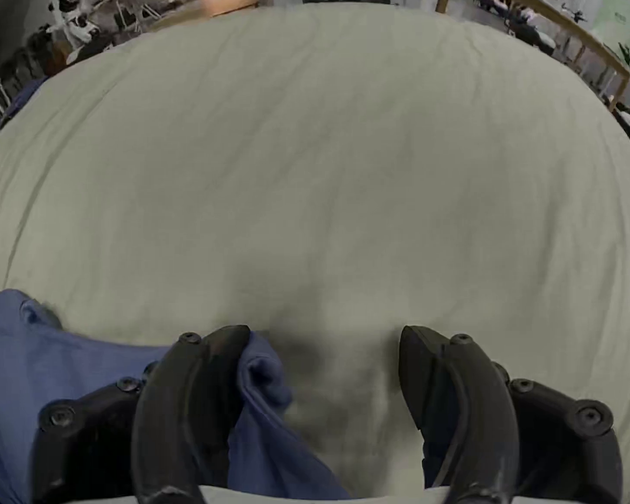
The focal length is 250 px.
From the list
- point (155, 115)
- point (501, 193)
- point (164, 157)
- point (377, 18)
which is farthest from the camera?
point (377, 18)

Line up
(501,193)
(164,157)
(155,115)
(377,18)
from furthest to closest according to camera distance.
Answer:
(377,18) → (155,115) → (164,157) → (501,193)

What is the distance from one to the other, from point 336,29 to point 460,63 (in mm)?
166

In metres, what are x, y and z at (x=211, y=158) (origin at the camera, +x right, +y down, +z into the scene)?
(-0.071, -0.062, 0.150)

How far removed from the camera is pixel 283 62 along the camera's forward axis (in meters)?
0.195

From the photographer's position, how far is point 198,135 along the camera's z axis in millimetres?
159

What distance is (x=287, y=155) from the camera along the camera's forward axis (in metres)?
0.147

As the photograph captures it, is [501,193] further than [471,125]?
No

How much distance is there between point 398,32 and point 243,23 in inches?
9.66

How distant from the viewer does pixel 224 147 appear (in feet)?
0.500

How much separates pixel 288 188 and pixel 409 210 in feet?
0.234

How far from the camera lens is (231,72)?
193 millimetres

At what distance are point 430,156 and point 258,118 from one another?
0.126 metres

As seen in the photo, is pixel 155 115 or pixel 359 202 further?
pixel 155 115

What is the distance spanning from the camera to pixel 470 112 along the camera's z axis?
16.2 centimetres

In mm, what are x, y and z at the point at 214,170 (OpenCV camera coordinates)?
(-66, -51, 147)

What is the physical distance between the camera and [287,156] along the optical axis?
0.147 meters

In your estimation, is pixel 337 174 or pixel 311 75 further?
pixel 311 75

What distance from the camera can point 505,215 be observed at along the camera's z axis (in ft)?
0.424

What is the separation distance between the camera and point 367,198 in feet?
0.451

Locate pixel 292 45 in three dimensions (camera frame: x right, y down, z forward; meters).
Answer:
(-0.028, -0.231, 0.212)

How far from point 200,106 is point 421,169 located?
18.6cm

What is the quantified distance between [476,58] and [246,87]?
30.1 cm
